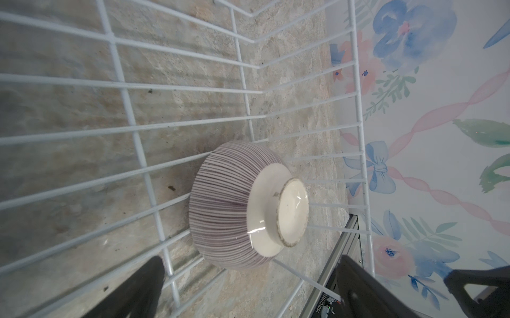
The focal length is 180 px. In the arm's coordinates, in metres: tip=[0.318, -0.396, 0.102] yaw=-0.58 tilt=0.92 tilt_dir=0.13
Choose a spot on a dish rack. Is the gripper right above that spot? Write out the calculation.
Dish rack: pixel (57, 136)
Going straight down, the gripper lands at: (198, 242)
Gap right in the picture ≈ -0.074 m
Gap up in the picture ≈ 0.067 m
Picture right, in the arm's axes = (cos(yaw), sin(yaw)) = (cos(-0.58), sin(-0.58)) = (0.836, -0.548)
Picture up, in the arm's axes = (-sin(yaw), cos(yaw)) = (0.548, 0.836)
Move = gap right × picture right + gap up × picture up = -0.074 × (0.836, -0.548) + 0.067 × (0.548, 0.836) = (-0.025, 0.097) m
New position = tip + move = (0.318, -0.396) + (-0.025, 0.097) = (0.293, -0.299) m
Distance to move = √((-0.025)² + 0.097²) = 0.100 m
Lined up (within 0.02 m)? 0.100 ≥ 0.02, so no
